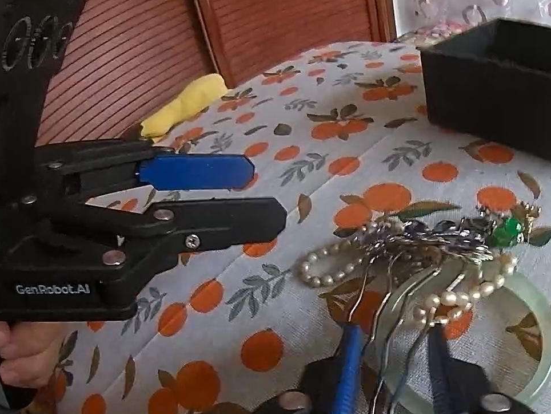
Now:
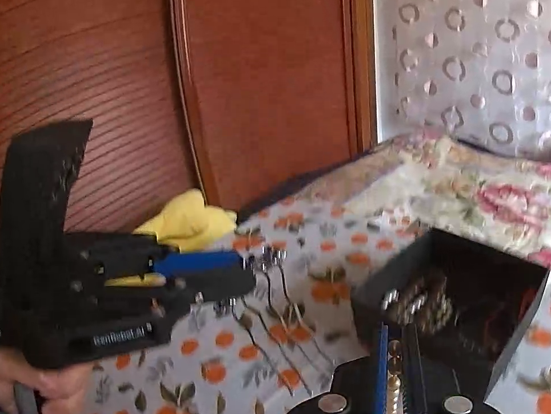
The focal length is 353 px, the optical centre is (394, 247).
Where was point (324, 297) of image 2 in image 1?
[378, 100]
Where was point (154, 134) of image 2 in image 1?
[166, 35]
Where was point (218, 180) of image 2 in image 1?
[238, 73]
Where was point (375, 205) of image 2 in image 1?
hidden
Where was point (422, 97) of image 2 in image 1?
out of view
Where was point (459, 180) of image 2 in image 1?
hidden
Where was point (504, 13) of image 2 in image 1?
out of view
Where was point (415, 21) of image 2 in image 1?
out of view
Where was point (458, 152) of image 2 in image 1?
hidden
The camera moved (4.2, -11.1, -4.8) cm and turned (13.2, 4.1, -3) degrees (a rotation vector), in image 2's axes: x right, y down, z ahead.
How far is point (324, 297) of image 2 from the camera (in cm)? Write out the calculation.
Same point in image 1: (378, 100)
Lens distortion: too large to triangulate
Depth: about 35.5 cm
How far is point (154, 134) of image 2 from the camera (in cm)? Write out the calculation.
Same point in image 1: (166, 35)
Lens distortion: too large to triangulate
Depth: about 73.1 cm
